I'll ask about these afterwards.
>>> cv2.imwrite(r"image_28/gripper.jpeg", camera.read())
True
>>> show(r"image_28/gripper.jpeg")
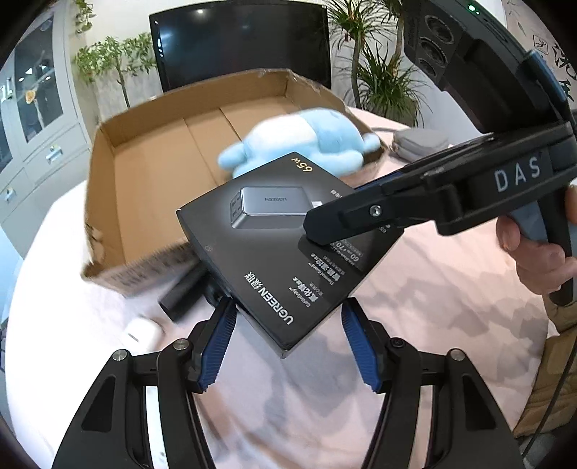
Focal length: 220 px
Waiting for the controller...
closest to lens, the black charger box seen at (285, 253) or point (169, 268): black charger box seen at (285, 253)
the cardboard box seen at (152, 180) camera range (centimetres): 29.7
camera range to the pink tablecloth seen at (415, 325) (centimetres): 18.0
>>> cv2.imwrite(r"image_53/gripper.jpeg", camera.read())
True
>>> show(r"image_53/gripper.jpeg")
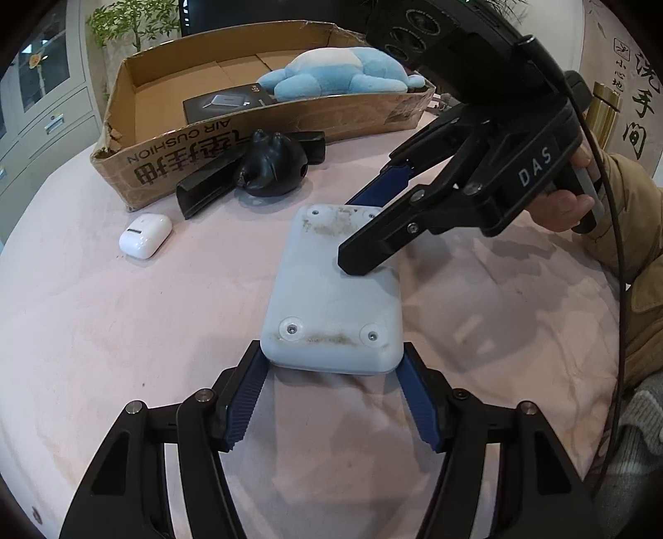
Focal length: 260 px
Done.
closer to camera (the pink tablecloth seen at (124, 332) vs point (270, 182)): pink tablecloth seen at (124, 332)
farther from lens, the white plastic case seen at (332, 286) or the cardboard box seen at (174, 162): cardboard box
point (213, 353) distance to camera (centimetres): 12.4
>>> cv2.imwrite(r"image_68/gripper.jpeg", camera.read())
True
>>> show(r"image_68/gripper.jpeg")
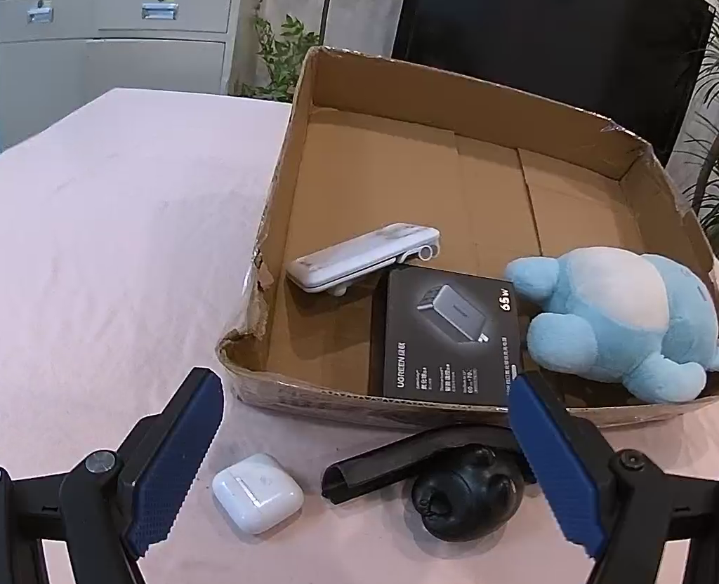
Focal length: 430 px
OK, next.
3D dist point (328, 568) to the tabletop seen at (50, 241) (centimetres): 38.3
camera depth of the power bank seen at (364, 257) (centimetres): 28.5
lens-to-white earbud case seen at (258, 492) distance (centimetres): 21.0
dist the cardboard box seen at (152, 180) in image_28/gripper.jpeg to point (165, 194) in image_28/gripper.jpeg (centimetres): 4.6
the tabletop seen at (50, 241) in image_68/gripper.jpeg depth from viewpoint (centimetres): 35.0
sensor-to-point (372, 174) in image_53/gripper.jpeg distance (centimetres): 23.6
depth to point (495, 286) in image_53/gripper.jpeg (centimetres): 15.5
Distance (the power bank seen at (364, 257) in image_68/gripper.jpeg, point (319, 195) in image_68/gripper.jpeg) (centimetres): 11.5
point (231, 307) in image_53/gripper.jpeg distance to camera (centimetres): 14.2
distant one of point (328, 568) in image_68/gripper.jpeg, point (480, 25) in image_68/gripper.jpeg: point (480, 25) in image_68/gripper.jpeg
